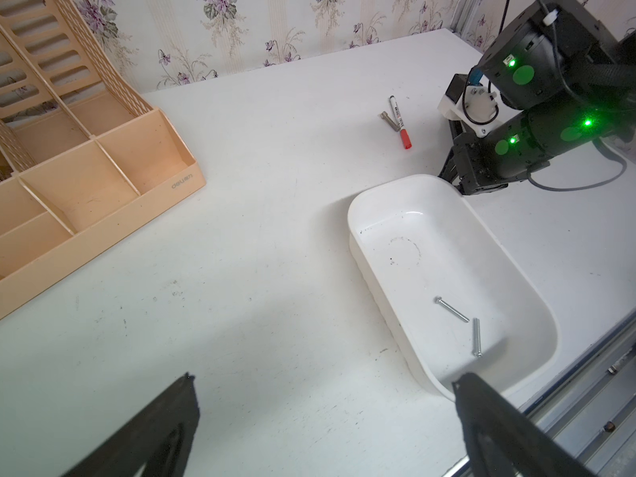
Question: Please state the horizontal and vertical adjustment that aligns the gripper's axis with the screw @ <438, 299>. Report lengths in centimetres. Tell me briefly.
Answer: The gripper should go 13.9 centimetres right and 13.5 centimetres down.

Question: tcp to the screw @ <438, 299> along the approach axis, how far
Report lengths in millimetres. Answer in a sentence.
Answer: Depth-wise, along the approach, the screw @ <438, 299> lies in front of the fingers by 208 millimetres.

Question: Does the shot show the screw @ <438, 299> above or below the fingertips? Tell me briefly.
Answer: The screw @ <438, 299> appears above the fingertips in the shot.

